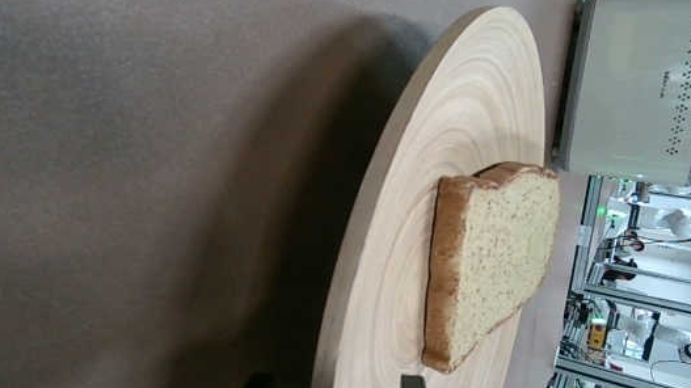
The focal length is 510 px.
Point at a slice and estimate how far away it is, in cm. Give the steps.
Position in the image: (497, 216)
Endpoints: (480, 341), (503, 163)
Apparent size = √((503 - 480)² + (341 - 163)²) = 179 px
True size ≈ 11.4 cm
Distance from the camera = focal length · true size / apparent size = 510 · 11.4 / 179 = 32.5 cm
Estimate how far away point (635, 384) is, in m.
1.37
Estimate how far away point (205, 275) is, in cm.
15.0
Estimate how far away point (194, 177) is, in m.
0.14
